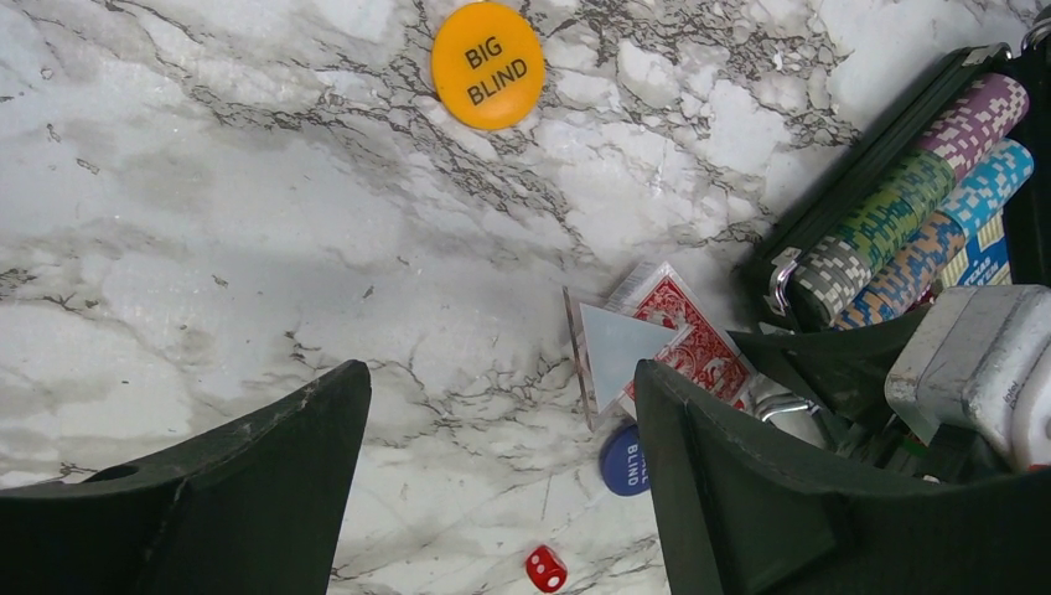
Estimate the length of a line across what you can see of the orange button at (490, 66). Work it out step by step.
Actual span ≈ 4.8 cm
Edge pixels: (430, 66), (544, 66)
Span in the image = 544 − 430 = 114 px
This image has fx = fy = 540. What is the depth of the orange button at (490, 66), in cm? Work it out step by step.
Depth = focal length × actual span ÷ span in the image = 540 × 4.8 ÷ 114 = 22.7 cm
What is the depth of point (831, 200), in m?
0.296
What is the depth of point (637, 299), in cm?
26.3
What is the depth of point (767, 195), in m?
0.307
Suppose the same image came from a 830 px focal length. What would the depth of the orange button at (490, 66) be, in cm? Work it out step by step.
Depth = focal length × actual span ÷ span in the image = 830 × 4.8 ÷ 114 = 34.9 cm
